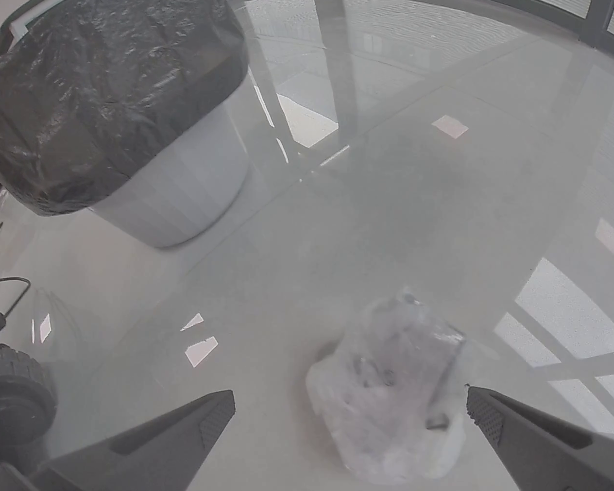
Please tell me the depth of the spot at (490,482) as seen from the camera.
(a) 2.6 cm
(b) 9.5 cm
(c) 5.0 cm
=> b
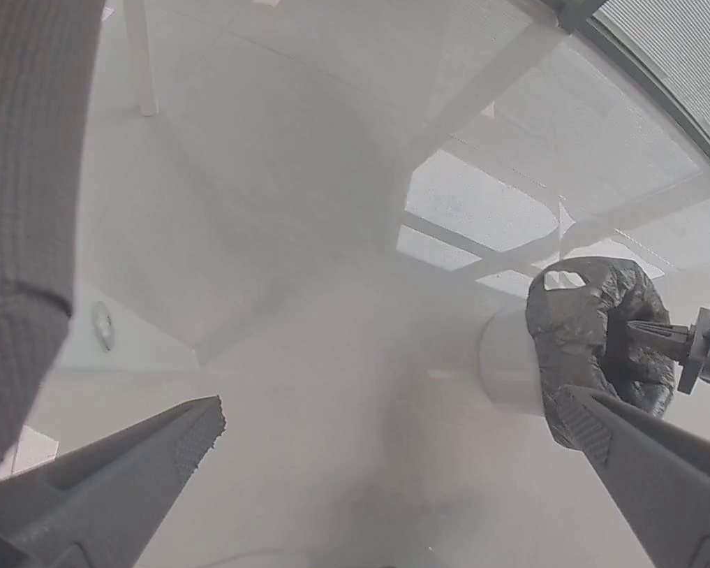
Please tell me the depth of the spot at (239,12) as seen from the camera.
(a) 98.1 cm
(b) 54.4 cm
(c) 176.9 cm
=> b
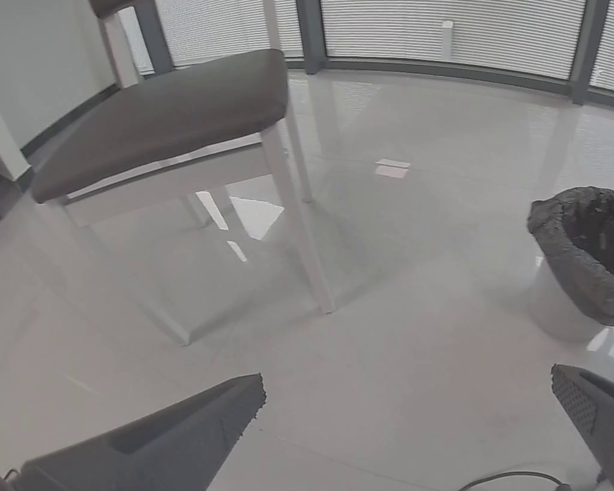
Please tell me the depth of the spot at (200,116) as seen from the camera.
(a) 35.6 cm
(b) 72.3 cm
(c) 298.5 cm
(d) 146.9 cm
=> a
